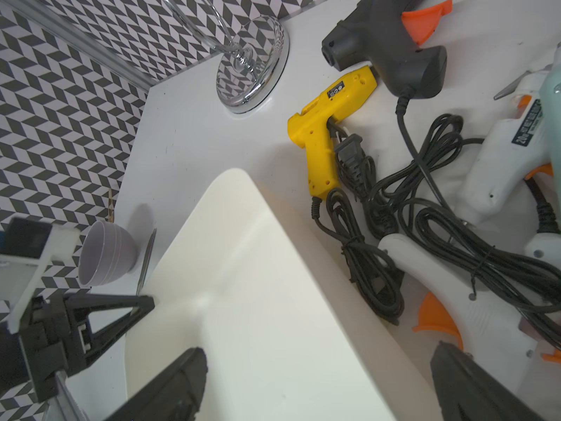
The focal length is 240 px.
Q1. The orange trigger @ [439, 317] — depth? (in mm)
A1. 164 mm

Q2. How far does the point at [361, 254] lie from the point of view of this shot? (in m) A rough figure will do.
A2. 0.20 m

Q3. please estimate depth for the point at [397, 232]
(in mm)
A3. 195 mm

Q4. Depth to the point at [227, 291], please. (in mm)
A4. 292 mm

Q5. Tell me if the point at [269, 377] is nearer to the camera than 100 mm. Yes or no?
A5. No

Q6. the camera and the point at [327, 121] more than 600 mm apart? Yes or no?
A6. No

